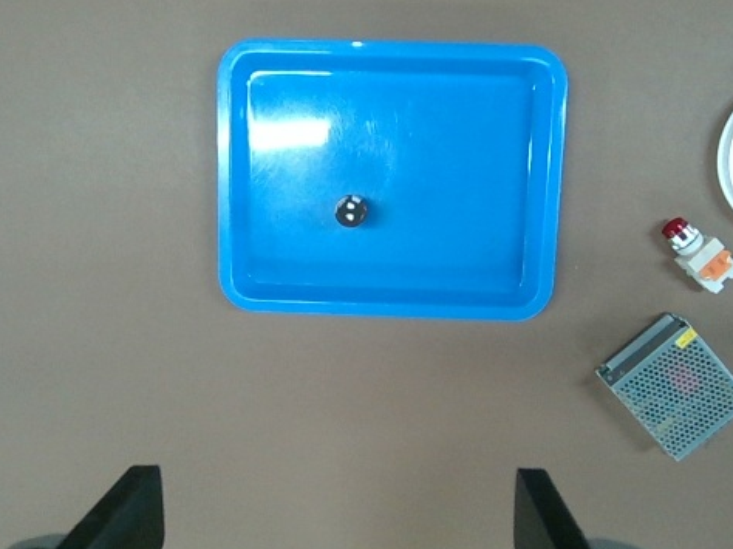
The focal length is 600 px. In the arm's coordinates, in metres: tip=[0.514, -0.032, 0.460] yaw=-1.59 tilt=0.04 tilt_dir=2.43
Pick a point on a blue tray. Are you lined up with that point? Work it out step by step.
Blue tray: at (387, 305)
Going straight down, the gripper lands at: (377, 283)
Error right in the picture ≈ 0.010 m
Error up in the picture ≈ -0.019 m
Picture right, in the arm's axes = (cos(yaw), sin(yaw)) = (cos(-1.59), sin(-1.59)) = (-0.019, -1.000)
Picture up, in the arm's axes = (-sin(yaw), cos(yaw)) = (1.000, -0.019)
Move = error right × picture right + error up × picture up = 0.010 × (-0.019, -1.000) + (-0.019) × (1.000, -0.019) = (-0.019, -0.010) m
Target = tip + move = (0.514, -0.032) + (-0.019, -0.010) = (0.495, -0.042) m
Distance to move = √((-0.019)² + (-0.010)²) = 0.021 m
Lined up (within 0.02 m)? 0.021 ≥ 0.02, so no
